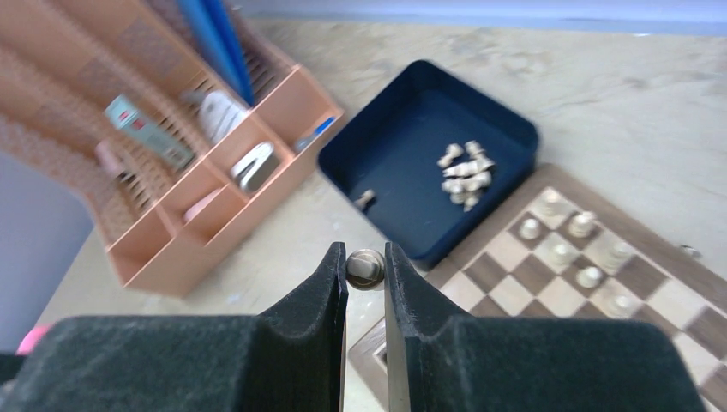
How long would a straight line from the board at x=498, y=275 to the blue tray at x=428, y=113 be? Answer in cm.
Roughly 22.7 centimetres.
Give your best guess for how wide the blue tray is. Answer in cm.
I'd put it at 19.2 centimetres.
